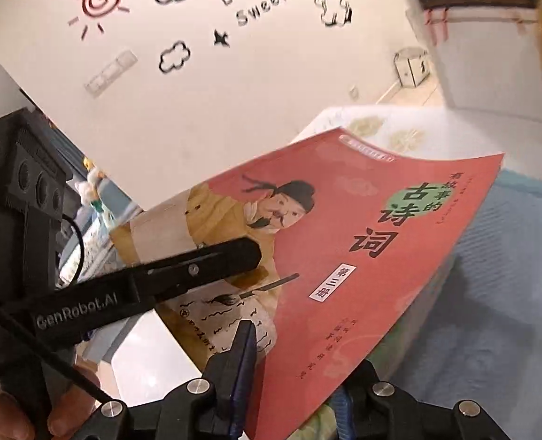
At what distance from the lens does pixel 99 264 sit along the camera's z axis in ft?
4.099

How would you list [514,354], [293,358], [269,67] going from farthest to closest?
[269,67], [514,354], [293,358]

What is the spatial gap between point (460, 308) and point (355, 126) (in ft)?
1.379

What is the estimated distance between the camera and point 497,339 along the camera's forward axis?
0.165 m

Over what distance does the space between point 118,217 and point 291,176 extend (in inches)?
57.35

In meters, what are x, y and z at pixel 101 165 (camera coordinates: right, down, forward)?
(-0.755, -0.264, 1.121)

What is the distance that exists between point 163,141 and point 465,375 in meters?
1.335

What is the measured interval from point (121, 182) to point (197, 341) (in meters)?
1.276

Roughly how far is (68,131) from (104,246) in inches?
23.28

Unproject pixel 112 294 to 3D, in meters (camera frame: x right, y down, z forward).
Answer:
(-0.070, 0.030, 0.110)

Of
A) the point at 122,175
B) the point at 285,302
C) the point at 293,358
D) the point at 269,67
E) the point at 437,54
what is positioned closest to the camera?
the point at 293,358

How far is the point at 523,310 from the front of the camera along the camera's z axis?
0.164 meters

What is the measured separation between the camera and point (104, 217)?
1870mm

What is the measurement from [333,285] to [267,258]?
0.131 ft

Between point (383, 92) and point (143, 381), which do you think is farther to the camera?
point (383, 92)

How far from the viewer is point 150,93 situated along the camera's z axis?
1.138m

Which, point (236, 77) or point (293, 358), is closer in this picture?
point (293, 358)

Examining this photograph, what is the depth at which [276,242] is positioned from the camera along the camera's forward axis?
0.150 m

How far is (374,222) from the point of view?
0.460 feet

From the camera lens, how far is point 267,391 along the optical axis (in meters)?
0.086

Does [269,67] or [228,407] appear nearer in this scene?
[228,407]

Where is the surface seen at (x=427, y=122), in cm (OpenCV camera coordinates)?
(25.9, -17.3, 42.1)

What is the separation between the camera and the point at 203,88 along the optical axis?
4.128 feet
